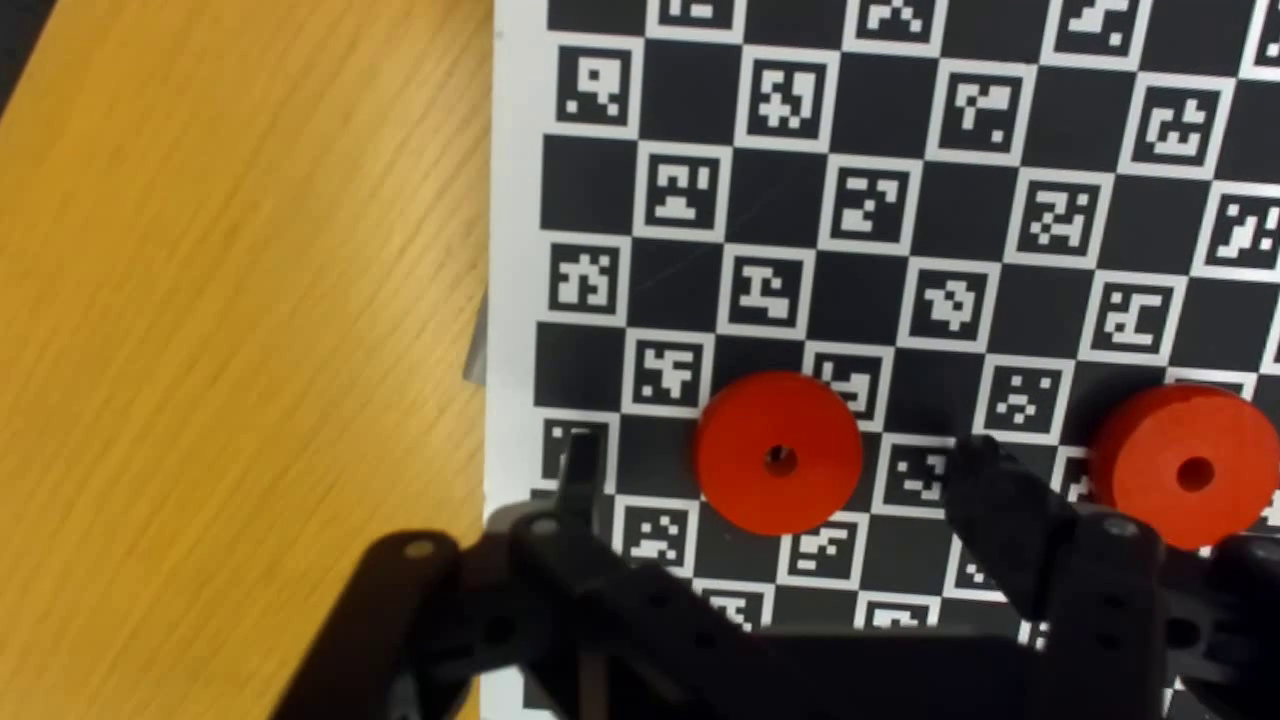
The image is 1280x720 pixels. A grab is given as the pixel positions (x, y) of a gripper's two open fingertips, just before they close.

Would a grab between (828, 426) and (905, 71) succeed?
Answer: No

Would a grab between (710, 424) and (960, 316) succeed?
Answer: No

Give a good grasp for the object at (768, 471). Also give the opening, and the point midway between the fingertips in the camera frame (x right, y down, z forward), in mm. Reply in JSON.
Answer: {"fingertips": [[653, 493], [896, 396]], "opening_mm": 59, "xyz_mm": [29, 19, 167]}

